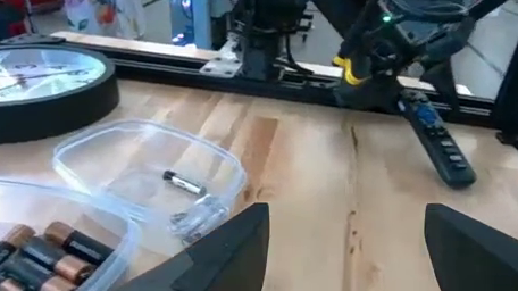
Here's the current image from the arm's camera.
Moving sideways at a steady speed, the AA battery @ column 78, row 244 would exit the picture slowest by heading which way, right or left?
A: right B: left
A
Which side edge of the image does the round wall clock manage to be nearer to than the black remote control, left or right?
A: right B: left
B
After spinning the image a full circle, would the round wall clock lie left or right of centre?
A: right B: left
B
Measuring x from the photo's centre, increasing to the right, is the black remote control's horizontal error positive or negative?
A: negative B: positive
B
